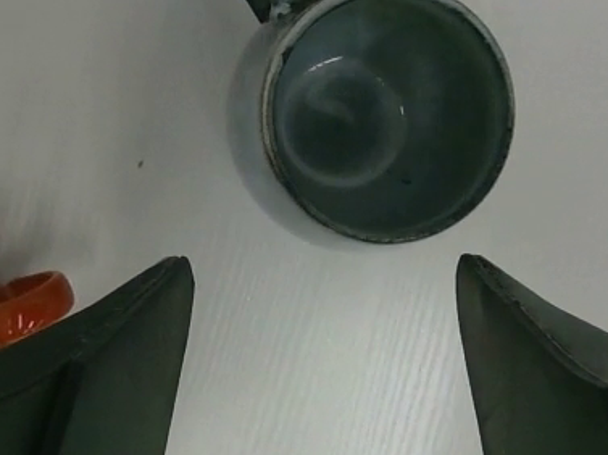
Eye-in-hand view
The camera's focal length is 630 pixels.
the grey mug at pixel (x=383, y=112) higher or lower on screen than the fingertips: higher
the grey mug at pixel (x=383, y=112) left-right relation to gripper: right
